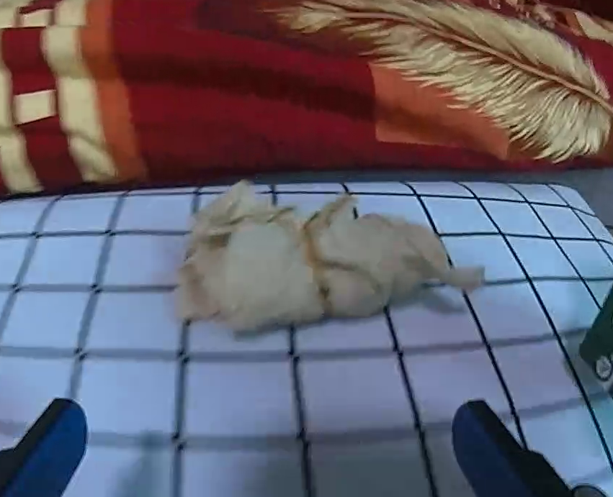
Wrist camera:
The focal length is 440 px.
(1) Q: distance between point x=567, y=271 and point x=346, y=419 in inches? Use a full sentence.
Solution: The distance of point x=567, y=271 from point x=346, y=419 is about 7 in.
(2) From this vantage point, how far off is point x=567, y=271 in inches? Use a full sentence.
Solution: The scene depth at point x=567, y=271 is 10 in.
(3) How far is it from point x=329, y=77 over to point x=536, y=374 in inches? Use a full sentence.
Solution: Measured point to point, point x=329, y=77 and point x=536, y=374 are 9 in apart.
